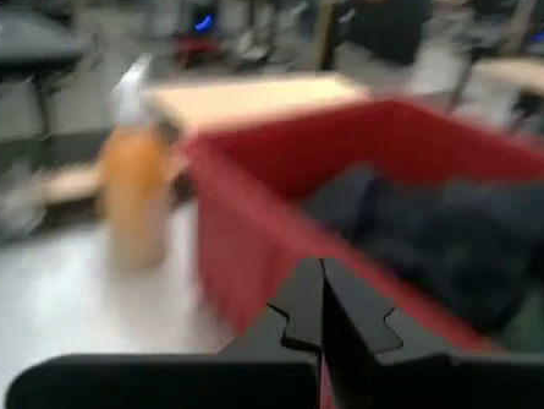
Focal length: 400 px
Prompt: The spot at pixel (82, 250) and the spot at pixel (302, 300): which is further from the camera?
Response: spot at pixel (82, 250)

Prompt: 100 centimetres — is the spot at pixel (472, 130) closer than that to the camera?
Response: Yes.

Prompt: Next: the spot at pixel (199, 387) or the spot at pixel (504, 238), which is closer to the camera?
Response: spot at pixel (199, 387)

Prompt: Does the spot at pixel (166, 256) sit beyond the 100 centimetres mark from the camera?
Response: No.

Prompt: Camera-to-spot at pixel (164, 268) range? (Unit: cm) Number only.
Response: 56.5

